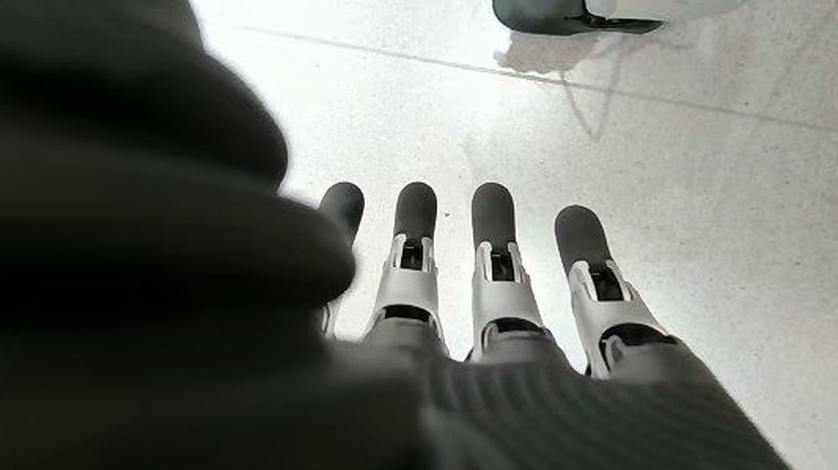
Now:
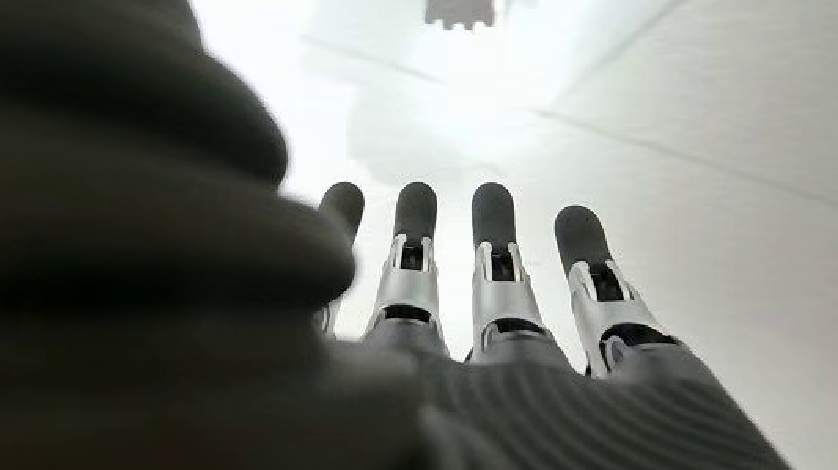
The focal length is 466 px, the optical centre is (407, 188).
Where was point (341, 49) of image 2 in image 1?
[231, 30]
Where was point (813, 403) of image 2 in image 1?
[769, 367]
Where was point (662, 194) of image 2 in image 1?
[545, 134]
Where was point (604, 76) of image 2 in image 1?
[465, 19]
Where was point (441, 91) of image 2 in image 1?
[321, 58]
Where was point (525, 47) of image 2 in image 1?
[388, 3]
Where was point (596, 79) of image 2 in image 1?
[458, 24]
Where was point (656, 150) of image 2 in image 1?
[529, 88]
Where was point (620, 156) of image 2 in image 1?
[496, 100]
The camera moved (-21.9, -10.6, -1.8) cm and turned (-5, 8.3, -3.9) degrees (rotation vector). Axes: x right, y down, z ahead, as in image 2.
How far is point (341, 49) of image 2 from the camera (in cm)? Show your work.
Same point in image 1: (231, 30)
Lens distortion: small
Without the rotation = (231, 30) rotated by (5, -8.3, 3.9) degrees = (155, -45)
Shift in x = 155 - 341 = -186 px
Pixels from centre = 155 - 407 = -252 px
Depth = (focal length * move right - pixels from centre * move ahead) / shift = (466 * (-21.9) - (-252) * (-1.8)) / (-186) = (-10205.4 - 453.6) / (-186) = -10659 / (-186) = 57.3 cm
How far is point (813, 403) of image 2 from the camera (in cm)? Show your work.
Same point in image 1: (769, 367)
Lens distortion: small
Without the rotation = (769, 367) rotated by (5, -8.3, 3.9) degrees = (653, 327)
Shift in x = 653 - 813 = -160 px
Pixels from centre = 653 - 407 = 246 px
Depth = (focal length * move right - pixels from centre * move ahead) / shift = (466 * (-21.9) - 246 * (-1.8)) / (-160) = (-10205.4 - (-442.8)) / (-160) = -9762.6 / (-160) = 61.0 cm
